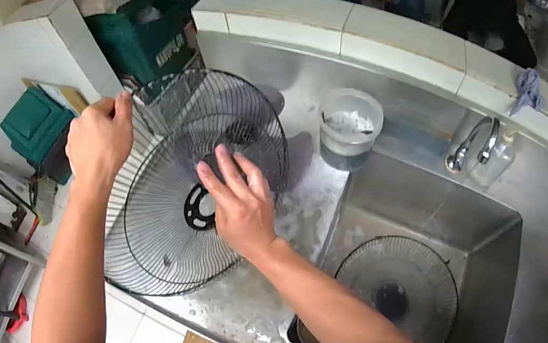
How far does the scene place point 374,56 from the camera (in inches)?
28.15

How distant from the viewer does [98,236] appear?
0.329 m

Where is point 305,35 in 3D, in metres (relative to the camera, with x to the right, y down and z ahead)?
(0.081, -0.332, 0.748)

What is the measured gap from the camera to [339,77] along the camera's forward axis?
88.5 cm

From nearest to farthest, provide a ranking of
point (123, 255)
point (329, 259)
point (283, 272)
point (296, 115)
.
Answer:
point (283, 272)
point (123, 255)
point (296, 115)
point (329, 259)

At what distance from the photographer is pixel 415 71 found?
0.693 metres

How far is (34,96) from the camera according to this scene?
4.420ft

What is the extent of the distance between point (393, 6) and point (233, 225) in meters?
1.886

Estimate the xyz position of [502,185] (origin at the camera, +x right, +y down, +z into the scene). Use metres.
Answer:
(0.630, 0.010, 0.743)

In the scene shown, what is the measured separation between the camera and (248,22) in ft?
2.565

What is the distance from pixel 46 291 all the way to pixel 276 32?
0.732 metres

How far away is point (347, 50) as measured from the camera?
29.00 inches

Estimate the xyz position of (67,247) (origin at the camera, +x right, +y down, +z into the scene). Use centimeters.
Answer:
(-22.0, 7.5, 29.4)

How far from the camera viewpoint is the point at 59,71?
1.288m

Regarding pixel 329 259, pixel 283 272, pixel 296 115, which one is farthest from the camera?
pixel 329 259

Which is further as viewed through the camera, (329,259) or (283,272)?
(329,259)

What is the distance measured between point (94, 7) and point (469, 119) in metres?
1.346

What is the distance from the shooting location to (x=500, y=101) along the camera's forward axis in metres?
0.621

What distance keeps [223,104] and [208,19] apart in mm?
238

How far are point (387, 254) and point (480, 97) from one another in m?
0.568

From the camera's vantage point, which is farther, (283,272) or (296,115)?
(296,115)

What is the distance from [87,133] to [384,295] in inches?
35.35
